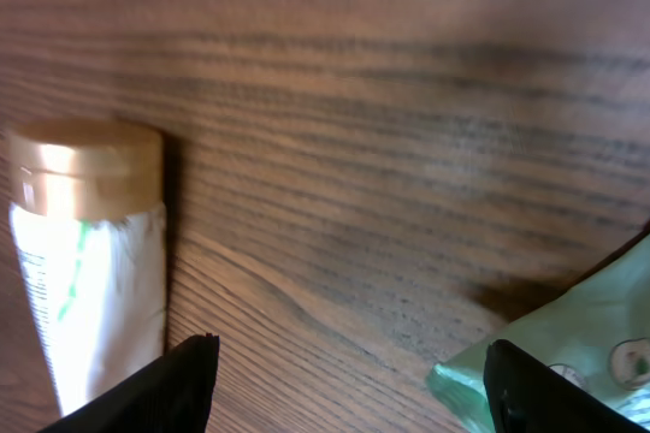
<question>Along the gripper's pointing direction, would the gold cap lie beyond a 0.09 meters advance?</question>
<answer>no</answer>
<question>whats the distance gripper tips -> the teal packet</question>
<answer>roughly 0.070 meters</answer>
<question>Operator check: the gold cap left or right of TCP?</question>
<answer>left</answer>
<question>Per the end effector's camera, does it need to go up or down to point at the gold cap?</question>
<answer>up</answer>
